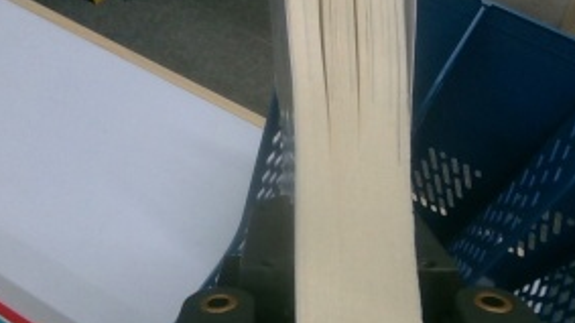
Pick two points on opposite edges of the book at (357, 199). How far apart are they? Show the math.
Actual size ≈ 2.0 cm
Opposite edges: (294, 202), (408, 198)
Size in the image = √((408 − 294)² + (202 − 198)²) = 114 px
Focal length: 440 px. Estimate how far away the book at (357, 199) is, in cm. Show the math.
Distance = focal length × actual size ÷ size in the image = 440 × 2.0 ÷ 114 = 7.7 cm
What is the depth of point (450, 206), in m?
0.422
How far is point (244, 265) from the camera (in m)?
0.080
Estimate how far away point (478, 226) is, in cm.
35.7
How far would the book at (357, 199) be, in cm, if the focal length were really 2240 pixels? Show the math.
Distance = focal length × actual size ÷ size in the image = 2240 × 2.0 ÷ 114 = 39.3 cm
